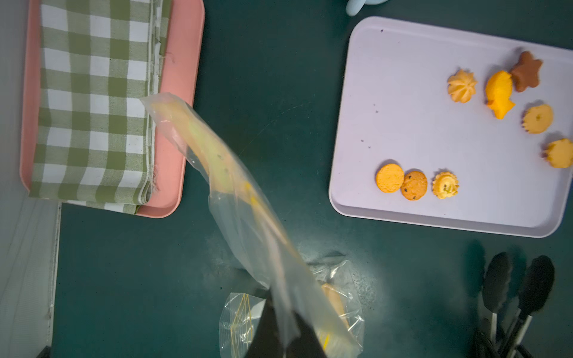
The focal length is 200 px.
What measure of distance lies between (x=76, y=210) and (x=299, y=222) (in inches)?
13.16

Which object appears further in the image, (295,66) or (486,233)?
(486,233)

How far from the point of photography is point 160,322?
1.050ft

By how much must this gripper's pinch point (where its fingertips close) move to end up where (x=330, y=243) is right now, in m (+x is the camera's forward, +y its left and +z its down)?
(0.223, -0.075, 0.055)

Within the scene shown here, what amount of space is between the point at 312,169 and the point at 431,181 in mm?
188

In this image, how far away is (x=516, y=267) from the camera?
1.101 feet

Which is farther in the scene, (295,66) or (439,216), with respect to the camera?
(439,216)

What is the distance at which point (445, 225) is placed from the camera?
320 millimetres

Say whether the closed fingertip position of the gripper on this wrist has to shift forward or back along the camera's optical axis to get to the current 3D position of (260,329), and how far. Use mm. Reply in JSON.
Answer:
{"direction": "back", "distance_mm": 31}

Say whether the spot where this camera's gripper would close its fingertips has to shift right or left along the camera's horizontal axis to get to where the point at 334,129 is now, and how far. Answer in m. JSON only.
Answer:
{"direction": "right", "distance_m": 0.077}

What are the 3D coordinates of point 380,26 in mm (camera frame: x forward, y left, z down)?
(291, -142, -198)

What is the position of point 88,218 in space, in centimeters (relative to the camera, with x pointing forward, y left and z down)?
(30.1, 29.3, 6.5)

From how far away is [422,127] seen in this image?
0.307m

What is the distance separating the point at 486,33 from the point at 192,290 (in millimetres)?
582

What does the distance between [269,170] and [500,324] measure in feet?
1.525

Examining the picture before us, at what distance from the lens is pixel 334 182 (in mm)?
309

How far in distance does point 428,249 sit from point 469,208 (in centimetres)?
8.9

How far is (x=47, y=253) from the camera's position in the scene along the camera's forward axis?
300 millimetres

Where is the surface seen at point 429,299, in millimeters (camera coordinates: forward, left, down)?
(334, -243, 197)

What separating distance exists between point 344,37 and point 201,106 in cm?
22.8

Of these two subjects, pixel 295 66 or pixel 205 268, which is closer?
pixel 295 66

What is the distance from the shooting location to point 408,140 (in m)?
0.308

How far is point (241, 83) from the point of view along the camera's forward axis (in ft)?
0.962

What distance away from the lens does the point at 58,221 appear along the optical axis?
0.296m

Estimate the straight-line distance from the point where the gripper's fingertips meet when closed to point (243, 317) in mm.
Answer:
265
